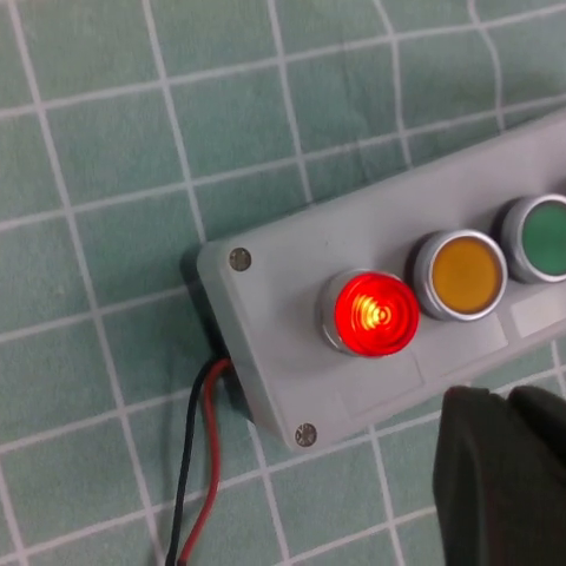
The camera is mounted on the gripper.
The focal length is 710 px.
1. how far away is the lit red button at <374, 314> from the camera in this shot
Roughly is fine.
20 cm
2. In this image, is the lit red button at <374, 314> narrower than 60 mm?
Yes
